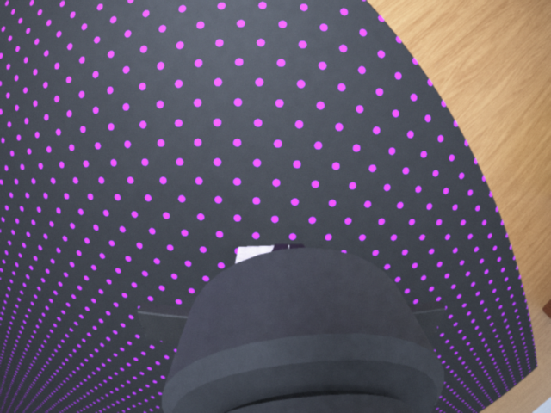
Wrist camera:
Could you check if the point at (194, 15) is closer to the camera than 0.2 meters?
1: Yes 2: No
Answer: 1: Yes
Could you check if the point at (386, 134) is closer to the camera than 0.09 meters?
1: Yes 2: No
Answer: 2: No
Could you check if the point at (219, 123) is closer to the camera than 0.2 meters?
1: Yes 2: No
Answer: 1: Yes
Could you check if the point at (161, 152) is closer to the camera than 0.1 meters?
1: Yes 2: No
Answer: 2: No
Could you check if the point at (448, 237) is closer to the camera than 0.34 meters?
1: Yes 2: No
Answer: 1: Yes
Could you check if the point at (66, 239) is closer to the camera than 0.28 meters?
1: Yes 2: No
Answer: 1: Yes
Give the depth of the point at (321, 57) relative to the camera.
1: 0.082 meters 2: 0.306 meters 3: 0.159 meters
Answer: 3: 0.159 meters
